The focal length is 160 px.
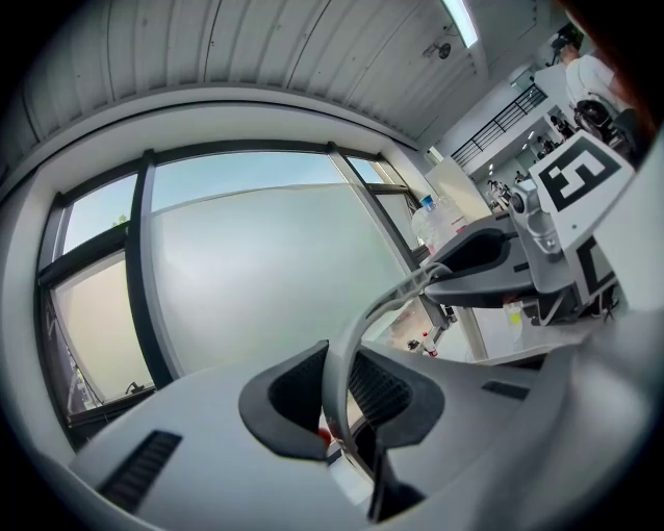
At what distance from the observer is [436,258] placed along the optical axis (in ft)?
0.501

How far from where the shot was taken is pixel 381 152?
6.585ft

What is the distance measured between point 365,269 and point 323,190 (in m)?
0.756

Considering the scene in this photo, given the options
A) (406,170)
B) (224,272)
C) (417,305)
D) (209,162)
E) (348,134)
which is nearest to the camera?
(224,272)

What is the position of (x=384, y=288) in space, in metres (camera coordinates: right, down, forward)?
(0.393, 0.176, 1.135)

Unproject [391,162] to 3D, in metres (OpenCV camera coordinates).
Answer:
(0.868, -1.494, 1.961)

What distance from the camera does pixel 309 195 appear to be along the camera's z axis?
116.6 centimetres

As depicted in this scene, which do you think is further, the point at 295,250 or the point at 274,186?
the point at 274,186

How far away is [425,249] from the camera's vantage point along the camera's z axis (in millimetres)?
1505

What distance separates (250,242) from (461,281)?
0.925 metres

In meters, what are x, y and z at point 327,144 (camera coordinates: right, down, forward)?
(-0.055, -1.361, 1.501)

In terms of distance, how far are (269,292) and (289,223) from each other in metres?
0.469

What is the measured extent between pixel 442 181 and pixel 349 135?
125.7 cm

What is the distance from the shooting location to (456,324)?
111.9 centimetres

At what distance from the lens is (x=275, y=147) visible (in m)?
1.189

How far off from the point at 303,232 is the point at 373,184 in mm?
1029

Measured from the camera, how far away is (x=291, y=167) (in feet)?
4.066

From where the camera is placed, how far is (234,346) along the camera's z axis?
60.5 centimetres

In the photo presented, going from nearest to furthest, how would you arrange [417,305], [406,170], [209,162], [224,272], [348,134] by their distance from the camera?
[224,272] → [209,162] → [417,305] → [348,134] → [406,170]

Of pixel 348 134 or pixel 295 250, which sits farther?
pixel 348 134

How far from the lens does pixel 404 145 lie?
211.5cm

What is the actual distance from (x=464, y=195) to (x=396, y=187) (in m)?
0.838

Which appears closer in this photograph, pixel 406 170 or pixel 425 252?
pixel 425 252
